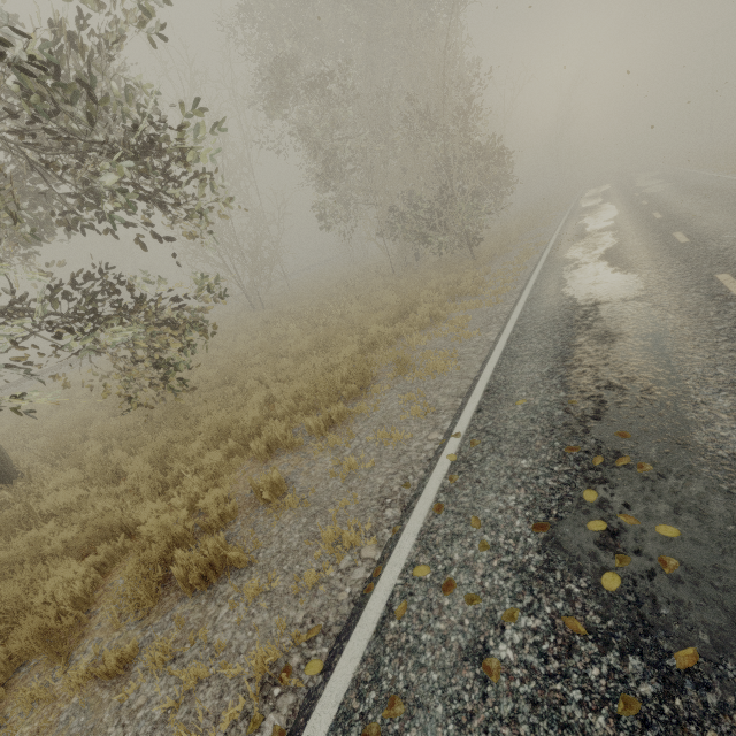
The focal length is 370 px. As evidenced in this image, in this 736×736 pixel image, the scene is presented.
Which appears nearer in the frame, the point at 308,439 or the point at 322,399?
the point at 308,439

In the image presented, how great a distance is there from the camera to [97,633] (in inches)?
150

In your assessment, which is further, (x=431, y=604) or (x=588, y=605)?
(x=431, y=604)

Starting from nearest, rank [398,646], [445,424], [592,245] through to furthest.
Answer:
[398,646]
[445,424]
[592,245]

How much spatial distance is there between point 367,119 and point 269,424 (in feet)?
56.9

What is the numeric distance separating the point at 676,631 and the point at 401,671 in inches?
67.5

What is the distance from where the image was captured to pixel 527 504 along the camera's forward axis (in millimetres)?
3438

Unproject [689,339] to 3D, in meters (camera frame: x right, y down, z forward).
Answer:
(4.50, -0.39, 5.15)

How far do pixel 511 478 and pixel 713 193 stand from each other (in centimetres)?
1867

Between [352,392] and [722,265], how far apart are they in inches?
308

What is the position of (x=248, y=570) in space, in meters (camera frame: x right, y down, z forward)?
(-1.29, 2.19, 3.98)

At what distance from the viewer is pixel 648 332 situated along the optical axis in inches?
224

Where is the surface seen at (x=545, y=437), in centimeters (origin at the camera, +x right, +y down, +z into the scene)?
(204, 80, 422)

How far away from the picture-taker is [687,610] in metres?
2.29

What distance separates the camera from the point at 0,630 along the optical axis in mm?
3941

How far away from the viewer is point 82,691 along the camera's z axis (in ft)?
10.7

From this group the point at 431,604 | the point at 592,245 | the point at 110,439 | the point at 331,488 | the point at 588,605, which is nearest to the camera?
the point at 588,605

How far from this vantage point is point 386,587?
3145 millimetres

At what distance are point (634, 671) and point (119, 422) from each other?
11.5 metres

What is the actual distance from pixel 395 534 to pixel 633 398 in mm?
3211

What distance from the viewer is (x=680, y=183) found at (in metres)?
20.7

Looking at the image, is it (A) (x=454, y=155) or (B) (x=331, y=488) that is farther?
(A) (x=454, y=155)

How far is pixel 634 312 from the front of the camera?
21.5 feet
